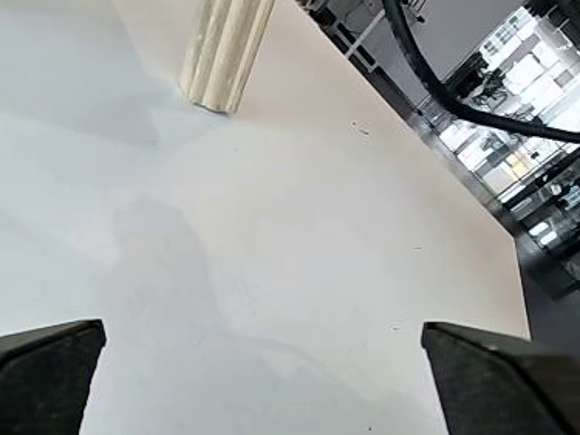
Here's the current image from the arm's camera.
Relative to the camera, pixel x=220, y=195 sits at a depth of 0.25 metres.
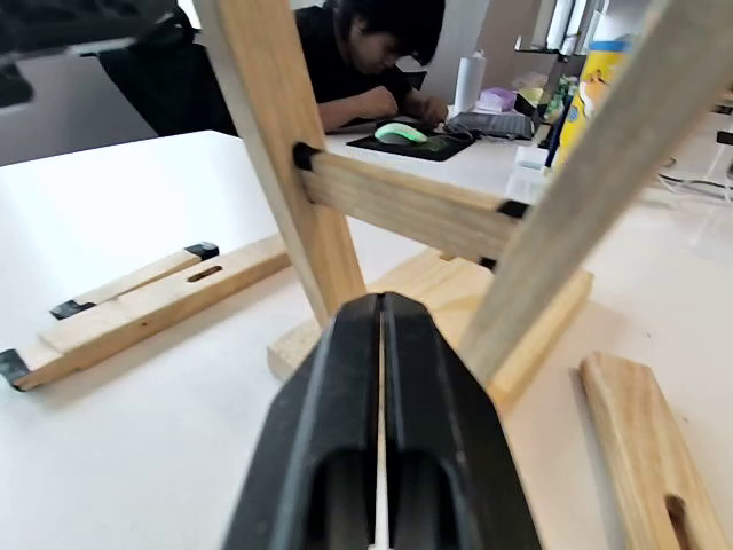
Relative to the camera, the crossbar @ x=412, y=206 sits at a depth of 0.12 metres.
